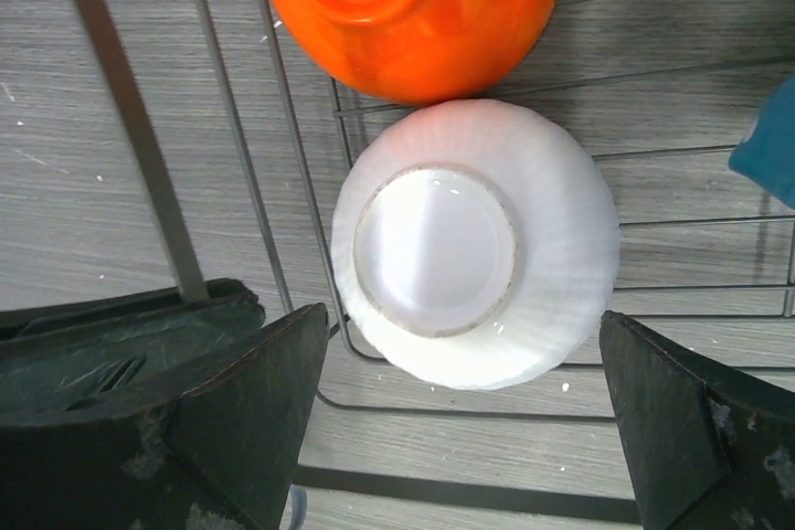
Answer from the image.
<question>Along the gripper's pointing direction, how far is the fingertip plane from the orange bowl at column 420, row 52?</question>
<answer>6.8 cm</answer>
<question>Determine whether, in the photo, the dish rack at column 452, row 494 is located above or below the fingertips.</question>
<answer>Below</answer>
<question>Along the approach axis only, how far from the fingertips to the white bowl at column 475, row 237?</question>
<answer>1.5 cm</answer>
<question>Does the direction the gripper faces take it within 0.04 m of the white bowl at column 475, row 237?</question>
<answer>Yes</answer>
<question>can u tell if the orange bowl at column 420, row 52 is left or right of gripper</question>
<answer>Left</answer>
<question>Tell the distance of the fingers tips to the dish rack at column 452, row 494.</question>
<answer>22.2 cm</answer>
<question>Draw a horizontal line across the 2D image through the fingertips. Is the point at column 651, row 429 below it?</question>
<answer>Yes</answer>
